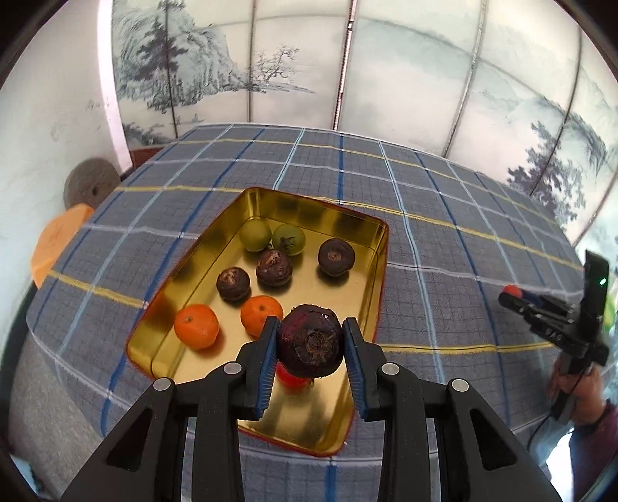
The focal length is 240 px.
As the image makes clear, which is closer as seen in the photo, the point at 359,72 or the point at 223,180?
the point at 223,180

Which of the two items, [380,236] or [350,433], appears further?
[380,236]

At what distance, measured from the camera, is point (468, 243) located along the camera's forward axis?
32.7 cm

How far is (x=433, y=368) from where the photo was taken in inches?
7.71

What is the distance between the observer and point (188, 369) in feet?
0.58

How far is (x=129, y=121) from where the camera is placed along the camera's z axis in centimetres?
102.1

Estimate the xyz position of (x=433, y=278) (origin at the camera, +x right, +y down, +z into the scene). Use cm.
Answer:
(15.7, 2.1, 27.1)

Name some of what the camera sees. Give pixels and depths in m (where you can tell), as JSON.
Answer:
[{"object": "rough dried calyx", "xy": [311, 345], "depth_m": 0.099}, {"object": "red fruit", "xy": [290, 377]}, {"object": "gold-lined rectangular red toffee tin", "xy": [381, 247]}]

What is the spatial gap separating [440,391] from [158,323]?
213 millimetres

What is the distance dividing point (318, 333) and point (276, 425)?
119 millimetres

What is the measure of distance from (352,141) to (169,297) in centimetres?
53.8

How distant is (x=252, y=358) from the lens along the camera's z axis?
8.3 cm

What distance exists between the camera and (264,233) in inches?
10.08

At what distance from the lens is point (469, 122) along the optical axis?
68.9cm

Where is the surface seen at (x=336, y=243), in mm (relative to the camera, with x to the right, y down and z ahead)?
(28, -20, 252)

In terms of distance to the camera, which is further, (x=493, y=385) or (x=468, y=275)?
(x=468, y=275)

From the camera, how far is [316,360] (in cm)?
9.7

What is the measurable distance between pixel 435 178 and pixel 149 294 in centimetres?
57.6
